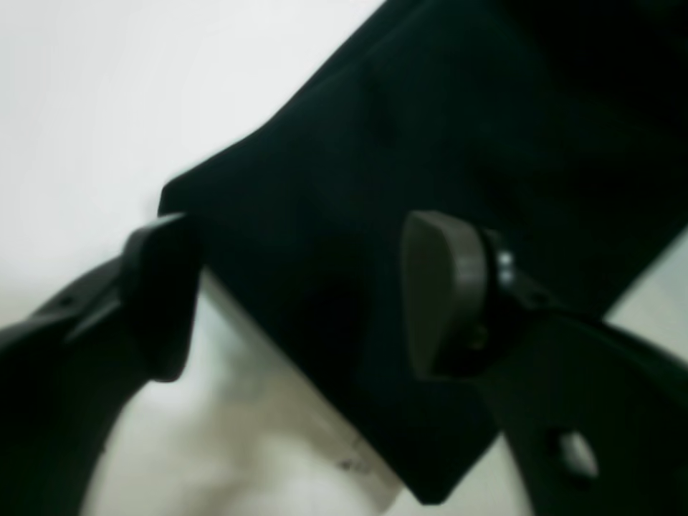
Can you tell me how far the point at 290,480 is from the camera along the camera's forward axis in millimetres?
163

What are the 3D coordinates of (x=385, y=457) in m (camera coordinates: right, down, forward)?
(0.017, 0.083, 0.162)

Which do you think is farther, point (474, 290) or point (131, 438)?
point (131, 438)

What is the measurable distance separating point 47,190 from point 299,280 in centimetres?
13.2

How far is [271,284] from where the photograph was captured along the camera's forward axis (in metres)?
0.151

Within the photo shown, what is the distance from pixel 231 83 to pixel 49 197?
10.2 cm

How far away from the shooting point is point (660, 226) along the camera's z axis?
176 mm

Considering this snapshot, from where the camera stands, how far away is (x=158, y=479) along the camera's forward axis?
0.163 meters

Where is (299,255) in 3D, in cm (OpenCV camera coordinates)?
(-1.8, -0.1, 15.1)

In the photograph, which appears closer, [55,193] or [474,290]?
[474,290]

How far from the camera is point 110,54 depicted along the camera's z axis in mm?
180

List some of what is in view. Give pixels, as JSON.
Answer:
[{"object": "T-shirt", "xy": [454, 130]}]

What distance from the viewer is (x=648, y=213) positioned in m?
0.176

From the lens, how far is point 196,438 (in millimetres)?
164

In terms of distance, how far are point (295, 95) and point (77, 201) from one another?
11.3cm

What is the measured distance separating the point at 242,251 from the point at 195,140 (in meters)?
0.062

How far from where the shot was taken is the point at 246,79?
0.176 metres

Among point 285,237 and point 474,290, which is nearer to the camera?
point 474,290
